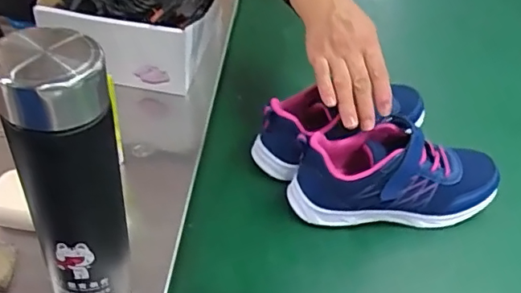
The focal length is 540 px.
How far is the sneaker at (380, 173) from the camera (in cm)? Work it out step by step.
Edges: (290, 181), (499, 185)
Physical size across the view ≈ 21.9 cm
Apparent size = sqrt((499 - 290)^2 + (185 - 181)^2) = 209 px
Distance = focal length * physical size / apparent size = 540 * 21.9 / 209 = 56.6 cm
